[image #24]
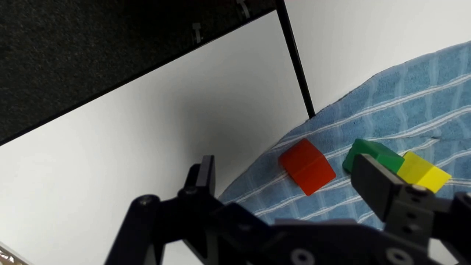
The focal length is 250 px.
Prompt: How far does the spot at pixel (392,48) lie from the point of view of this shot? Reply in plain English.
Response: The depth is 33.7 centimetres.

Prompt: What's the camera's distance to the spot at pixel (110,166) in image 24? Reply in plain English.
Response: The spot at pixel (110,166) in image 24 sits about 33.9 centimetres away.

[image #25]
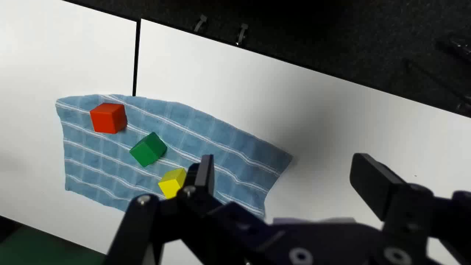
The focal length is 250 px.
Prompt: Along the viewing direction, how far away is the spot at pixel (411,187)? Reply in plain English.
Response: I'd say 11.2 centimetres.

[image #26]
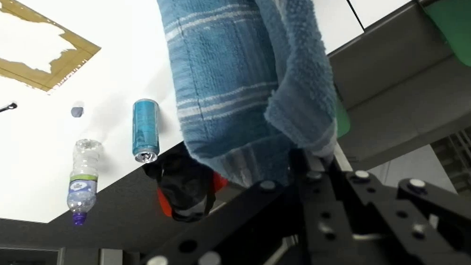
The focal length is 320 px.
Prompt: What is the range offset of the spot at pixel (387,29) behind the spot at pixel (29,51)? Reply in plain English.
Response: 57.9 centimetres farther.

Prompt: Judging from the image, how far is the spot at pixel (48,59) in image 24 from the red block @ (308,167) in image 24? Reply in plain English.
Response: Close to 101.6 centimetres.

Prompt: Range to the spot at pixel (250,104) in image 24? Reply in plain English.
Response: Estimated at 33.6 centimetres.

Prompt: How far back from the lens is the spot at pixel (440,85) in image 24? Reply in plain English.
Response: Maybe 37.3 centimetres.

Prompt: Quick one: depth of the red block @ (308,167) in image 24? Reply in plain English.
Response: 33.2 centimetres.

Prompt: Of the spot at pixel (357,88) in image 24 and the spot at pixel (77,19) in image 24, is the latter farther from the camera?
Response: yes

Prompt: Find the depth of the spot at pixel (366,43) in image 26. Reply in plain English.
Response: The spot at pixel (366,43) in image 26 sits about 133.1 centimetres away.

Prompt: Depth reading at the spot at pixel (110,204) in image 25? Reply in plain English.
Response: Its depth is about 71.5 centimetres.

